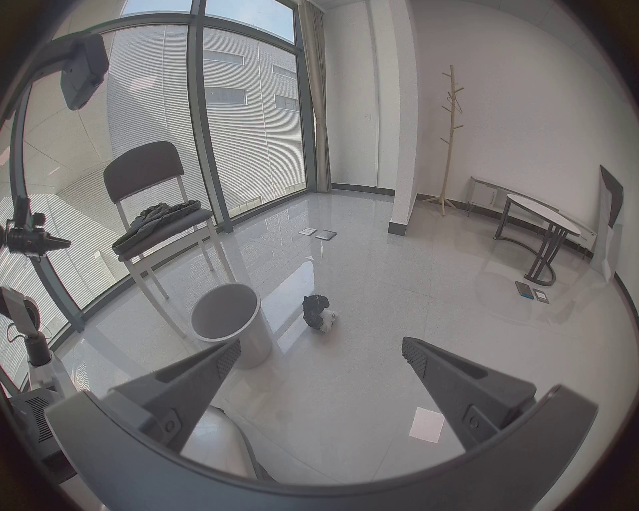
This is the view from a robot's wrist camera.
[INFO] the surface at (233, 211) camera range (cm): 159.7
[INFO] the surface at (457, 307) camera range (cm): 65.0
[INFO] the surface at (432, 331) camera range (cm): 57.9
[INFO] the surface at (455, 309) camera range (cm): 64.5
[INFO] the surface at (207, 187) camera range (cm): 126.8
